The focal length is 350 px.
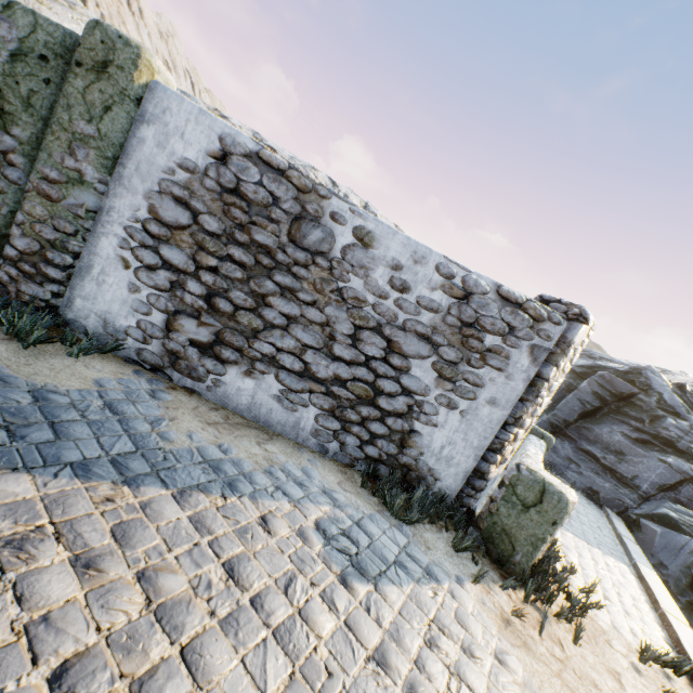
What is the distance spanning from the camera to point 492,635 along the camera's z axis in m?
3.04

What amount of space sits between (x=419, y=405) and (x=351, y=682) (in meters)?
2.84

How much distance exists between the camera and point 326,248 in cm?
407

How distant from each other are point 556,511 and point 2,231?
704 cm

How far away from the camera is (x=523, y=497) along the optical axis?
4152 mm

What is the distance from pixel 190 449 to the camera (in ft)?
10.8

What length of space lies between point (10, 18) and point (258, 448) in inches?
203

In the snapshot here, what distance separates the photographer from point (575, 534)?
6.69 metres

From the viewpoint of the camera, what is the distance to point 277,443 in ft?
13.8

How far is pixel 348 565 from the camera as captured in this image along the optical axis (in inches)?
116

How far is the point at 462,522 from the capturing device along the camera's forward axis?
4.52m

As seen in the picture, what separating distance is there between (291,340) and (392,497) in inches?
89.0

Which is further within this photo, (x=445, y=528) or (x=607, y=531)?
(x=607, y=531)

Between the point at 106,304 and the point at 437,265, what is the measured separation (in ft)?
13.0

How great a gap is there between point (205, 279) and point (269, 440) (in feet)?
6.74

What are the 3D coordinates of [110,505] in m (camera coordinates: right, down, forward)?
(-1.60, 1.08, 2.36)

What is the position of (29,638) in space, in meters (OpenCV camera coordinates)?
(-1.42, 1.31, 1.56)

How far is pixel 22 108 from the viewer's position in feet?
12.2

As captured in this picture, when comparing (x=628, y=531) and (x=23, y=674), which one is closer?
(x=23, y=674)

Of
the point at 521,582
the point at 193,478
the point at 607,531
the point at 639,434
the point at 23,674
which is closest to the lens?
the point at 23,674

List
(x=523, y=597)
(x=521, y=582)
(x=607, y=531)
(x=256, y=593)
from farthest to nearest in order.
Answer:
(x=607, y=531), (x=521, y=582), (x=523, y=597), (x=256, y=593)

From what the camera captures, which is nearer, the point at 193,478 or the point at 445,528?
the point at 193,478

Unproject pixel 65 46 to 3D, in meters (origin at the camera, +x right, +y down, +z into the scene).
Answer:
(-2.93, -3.14, 3.62)
